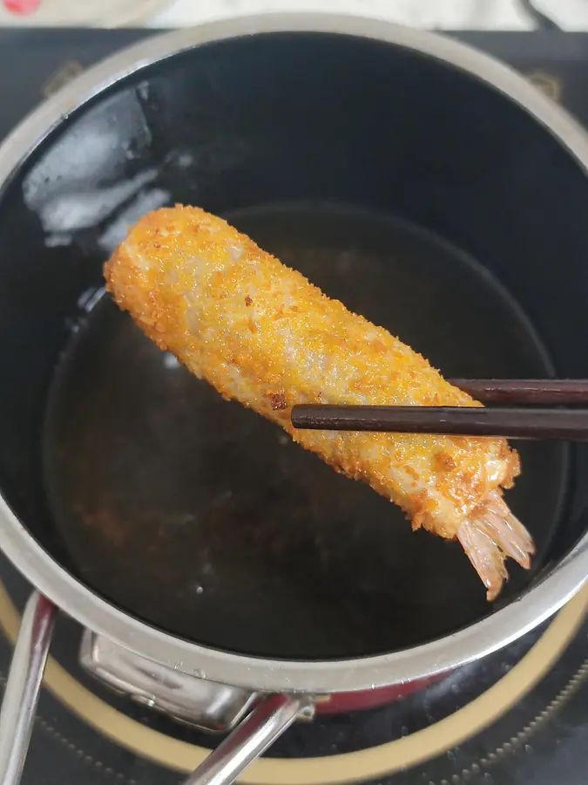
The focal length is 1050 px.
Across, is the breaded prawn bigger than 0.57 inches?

Yes.

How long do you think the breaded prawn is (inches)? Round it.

5

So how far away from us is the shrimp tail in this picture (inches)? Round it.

10

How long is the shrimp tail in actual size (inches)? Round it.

1

